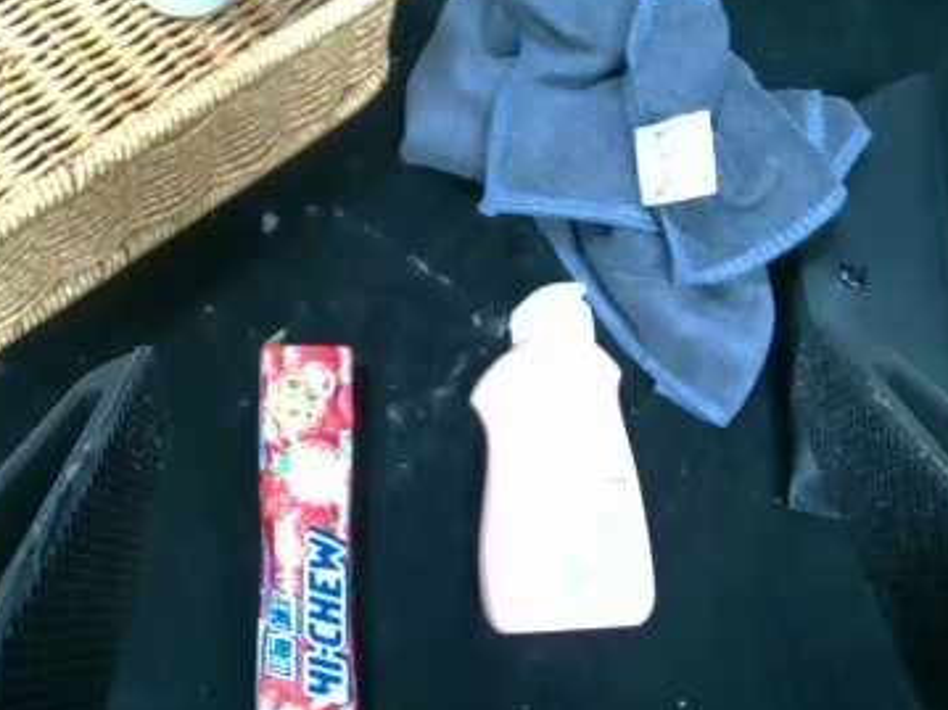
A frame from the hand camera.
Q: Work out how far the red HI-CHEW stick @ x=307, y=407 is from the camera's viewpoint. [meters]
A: 0.274 m from the camera.
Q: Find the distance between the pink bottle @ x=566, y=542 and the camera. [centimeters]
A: Roughly 26.2 cm from the viewpoint.
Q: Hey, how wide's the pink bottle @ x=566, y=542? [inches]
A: About 1.8 in.
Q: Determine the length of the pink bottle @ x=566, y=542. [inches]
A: Approximately 4.5 in.
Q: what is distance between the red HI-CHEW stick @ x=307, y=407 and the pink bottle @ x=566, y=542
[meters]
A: Somewhere around 0.092 m.
